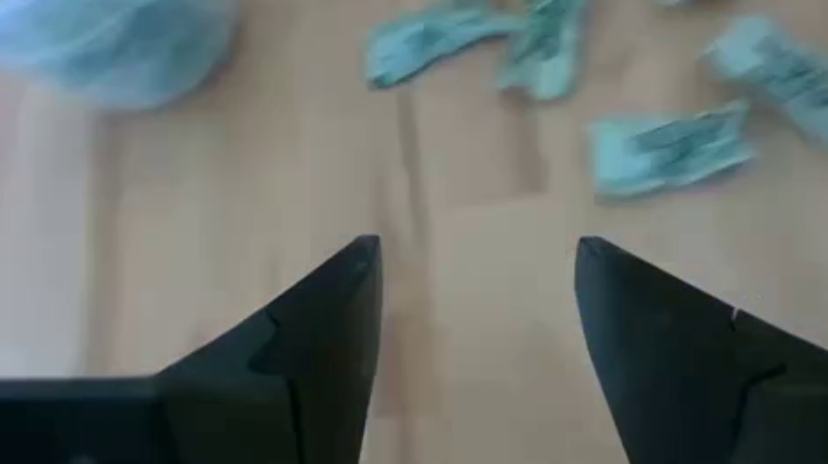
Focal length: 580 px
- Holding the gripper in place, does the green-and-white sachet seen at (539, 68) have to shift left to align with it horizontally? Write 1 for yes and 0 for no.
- 1
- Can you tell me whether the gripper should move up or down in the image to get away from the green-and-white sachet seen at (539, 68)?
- Down.
